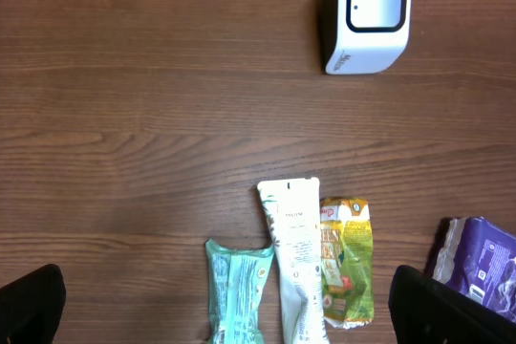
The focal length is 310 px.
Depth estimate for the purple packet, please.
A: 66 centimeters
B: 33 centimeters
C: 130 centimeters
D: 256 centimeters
B
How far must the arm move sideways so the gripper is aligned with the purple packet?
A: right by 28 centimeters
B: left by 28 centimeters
A
